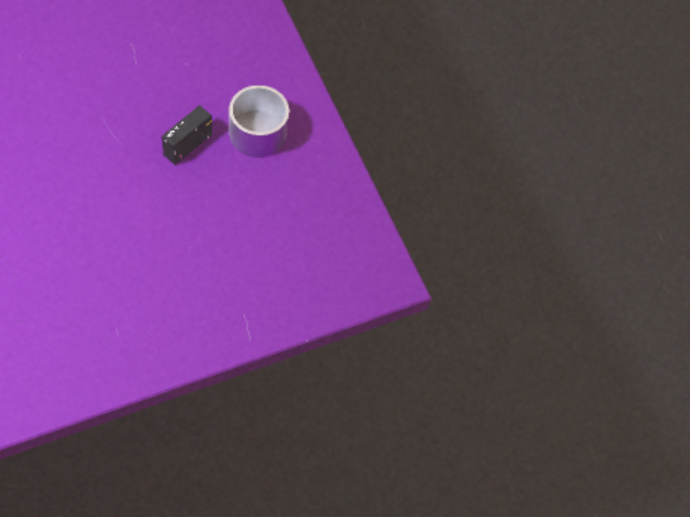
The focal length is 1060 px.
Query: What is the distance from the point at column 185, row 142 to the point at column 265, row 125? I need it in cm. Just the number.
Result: 9.8
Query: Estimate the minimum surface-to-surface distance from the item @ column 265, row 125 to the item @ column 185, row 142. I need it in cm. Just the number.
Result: 1.9
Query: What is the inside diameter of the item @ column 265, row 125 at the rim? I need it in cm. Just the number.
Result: 5.7
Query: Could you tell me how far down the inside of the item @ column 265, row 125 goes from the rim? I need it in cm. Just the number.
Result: 4.2
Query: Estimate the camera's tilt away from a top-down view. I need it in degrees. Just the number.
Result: 28
